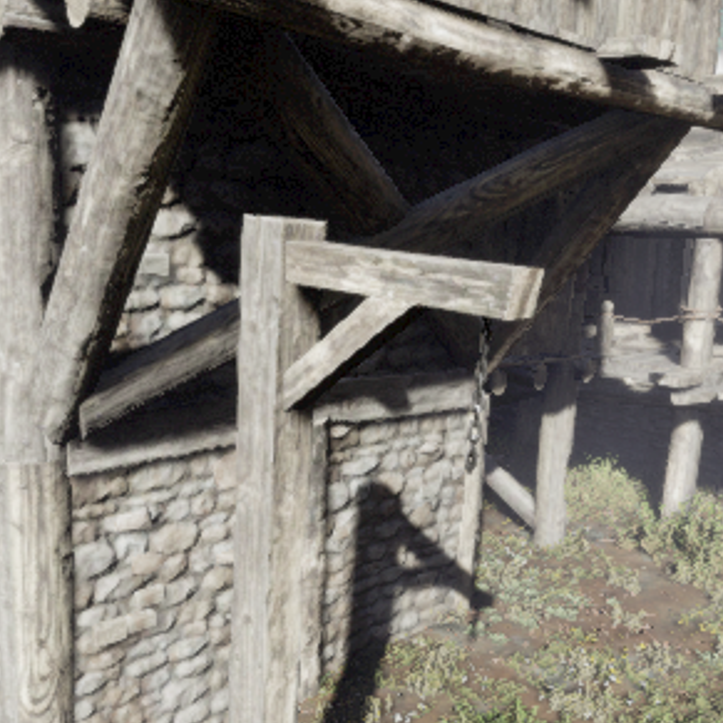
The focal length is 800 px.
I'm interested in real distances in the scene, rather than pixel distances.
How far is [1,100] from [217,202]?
1722mm

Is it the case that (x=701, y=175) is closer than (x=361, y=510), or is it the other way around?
(x=361, y=510)

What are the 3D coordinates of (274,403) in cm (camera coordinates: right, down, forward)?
(-43, 22, 391)

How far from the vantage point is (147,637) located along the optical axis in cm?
634

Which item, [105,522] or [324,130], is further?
[105,522]

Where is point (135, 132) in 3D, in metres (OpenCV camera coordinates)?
(-1.13, -1.12, 4.08)

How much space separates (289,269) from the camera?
150 inches

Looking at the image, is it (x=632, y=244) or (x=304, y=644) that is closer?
(x=304, y=644)

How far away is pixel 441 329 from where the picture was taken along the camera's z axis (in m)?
7.61

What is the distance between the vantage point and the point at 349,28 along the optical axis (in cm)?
413

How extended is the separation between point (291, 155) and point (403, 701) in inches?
209

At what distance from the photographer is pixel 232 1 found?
3.67 m

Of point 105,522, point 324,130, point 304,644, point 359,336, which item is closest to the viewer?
point 359,336

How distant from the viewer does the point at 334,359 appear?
367 cm

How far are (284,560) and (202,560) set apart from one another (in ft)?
8.97

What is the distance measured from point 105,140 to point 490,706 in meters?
6.12

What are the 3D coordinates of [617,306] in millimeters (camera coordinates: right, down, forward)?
(4630, -914, 14718)

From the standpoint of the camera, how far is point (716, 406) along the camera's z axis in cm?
1091

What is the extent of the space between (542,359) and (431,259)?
271 inches

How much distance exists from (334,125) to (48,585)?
3.76 metres

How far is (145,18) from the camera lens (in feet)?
12.5

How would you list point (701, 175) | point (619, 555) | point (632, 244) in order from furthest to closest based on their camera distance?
point (632, 244), point (701, 175), point (619, 555)

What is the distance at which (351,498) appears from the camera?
773 centimetres
